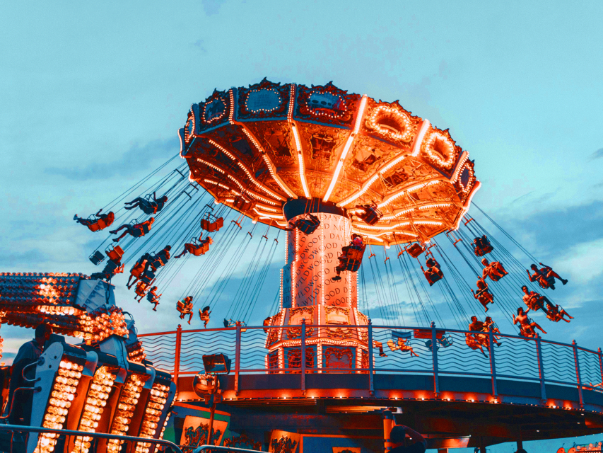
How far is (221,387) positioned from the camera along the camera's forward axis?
1202cm

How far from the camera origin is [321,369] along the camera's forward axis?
454 inches

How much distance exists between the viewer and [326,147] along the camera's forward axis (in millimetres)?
16927

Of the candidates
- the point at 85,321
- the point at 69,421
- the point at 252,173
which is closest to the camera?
the point at 69,421

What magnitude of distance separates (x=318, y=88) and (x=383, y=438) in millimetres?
9430

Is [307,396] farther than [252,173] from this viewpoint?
No

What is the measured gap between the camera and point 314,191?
1830 cm

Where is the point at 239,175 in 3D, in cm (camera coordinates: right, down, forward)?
(-205, -170, 1873)

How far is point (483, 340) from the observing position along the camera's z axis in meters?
12.9

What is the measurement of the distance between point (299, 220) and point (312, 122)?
3.01 m

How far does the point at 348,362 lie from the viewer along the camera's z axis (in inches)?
602

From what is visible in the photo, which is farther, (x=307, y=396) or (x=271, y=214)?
(x=271, y=214)

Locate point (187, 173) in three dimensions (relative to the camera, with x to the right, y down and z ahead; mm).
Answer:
(-4057, -1886, 20064)

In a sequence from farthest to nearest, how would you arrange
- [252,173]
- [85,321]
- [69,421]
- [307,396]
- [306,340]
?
[252,173], [306,340], [307,396], [85,321], [69,421]

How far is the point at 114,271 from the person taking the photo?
16166 mm

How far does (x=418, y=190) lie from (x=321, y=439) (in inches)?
363

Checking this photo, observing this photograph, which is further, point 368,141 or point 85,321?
point 368,141

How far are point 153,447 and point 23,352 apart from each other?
2.12 m

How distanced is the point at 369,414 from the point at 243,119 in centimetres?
859

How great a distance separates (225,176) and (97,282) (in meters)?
10.7

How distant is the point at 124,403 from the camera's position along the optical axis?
26.3ft

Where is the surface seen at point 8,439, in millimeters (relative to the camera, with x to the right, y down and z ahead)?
(-3392, 2464, 6573)

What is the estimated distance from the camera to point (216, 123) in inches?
648
